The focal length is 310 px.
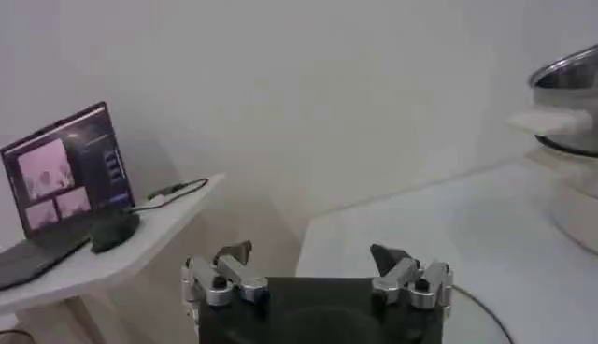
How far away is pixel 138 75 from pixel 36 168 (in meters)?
0.357

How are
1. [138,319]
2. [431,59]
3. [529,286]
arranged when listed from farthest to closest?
[138,319], [431,59], [529,286]

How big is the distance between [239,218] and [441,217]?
535mm

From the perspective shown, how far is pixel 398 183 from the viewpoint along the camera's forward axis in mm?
750

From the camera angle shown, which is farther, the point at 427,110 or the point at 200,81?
the point at 200,81

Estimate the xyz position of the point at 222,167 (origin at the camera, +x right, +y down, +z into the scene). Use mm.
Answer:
(-201, -12, 837)

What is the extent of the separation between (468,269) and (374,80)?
0.420 meters

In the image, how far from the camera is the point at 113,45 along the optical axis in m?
0.775

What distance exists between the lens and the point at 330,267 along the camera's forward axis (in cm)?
58.7

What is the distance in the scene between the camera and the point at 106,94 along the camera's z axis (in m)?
0.830

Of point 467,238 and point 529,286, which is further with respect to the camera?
point 467,238

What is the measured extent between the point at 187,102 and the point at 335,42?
1.309 ft

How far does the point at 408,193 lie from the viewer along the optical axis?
28.76 inches

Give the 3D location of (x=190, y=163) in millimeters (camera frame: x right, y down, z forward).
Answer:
(-296, -26, 854)

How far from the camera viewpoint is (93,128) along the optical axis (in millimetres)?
724

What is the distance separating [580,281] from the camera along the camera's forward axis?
0.365 meters

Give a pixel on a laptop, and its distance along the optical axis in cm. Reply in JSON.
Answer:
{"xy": [64, 177], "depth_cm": 76.3}

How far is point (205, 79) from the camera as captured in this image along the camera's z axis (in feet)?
2.489
